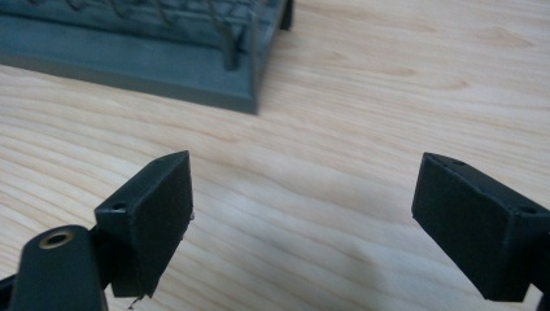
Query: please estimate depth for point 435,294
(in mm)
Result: Around 113 millimeters.
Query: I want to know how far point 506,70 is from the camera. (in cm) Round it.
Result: Maybe 19 centimeters.
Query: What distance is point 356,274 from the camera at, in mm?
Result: Looks like 117 millimeters.
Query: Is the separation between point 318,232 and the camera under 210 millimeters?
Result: yes
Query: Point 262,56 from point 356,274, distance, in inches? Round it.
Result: Looks like 5 inches.
